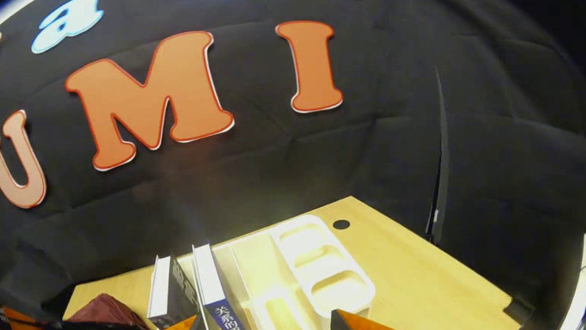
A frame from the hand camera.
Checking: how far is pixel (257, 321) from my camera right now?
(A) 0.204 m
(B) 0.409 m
B
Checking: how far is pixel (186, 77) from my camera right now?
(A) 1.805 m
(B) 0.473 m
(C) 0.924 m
B
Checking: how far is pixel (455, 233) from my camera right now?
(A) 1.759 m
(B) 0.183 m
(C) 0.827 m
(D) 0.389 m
C
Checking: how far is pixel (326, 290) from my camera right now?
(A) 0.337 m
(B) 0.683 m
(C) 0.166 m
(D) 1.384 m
A
